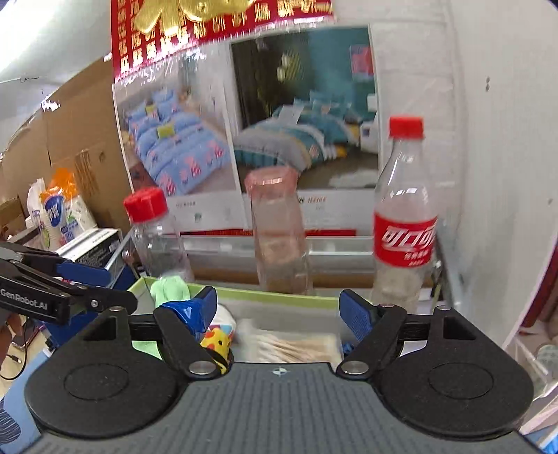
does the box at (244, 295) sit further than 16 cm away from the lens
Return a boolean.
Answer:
True
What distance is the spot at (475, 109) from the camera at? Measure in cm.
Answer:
Approx. 21.4 cm.
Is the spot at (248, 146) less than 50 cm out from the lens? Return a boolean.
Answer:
True
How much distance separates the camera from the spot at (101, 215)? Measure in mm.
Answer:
Approx. 464 mm.
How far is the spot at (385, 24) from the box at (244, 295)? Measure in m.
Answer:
Approx. 0.354 m.
